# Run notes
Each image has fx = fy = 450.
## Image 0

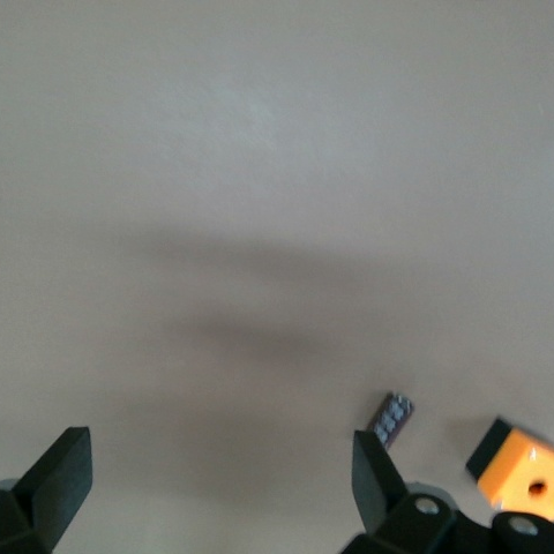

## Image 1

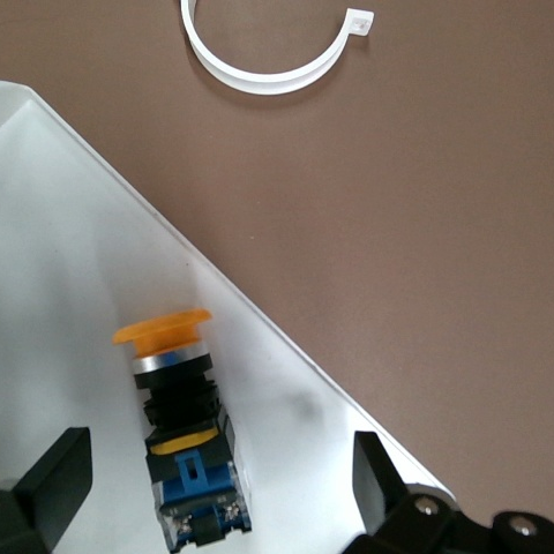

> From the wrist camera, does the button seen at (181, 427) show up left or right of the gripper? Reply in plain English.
Left!
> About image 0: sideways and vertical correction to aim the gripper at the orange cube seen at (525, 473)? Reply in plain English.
Just 29.7 cm right and 17.9 cm down.
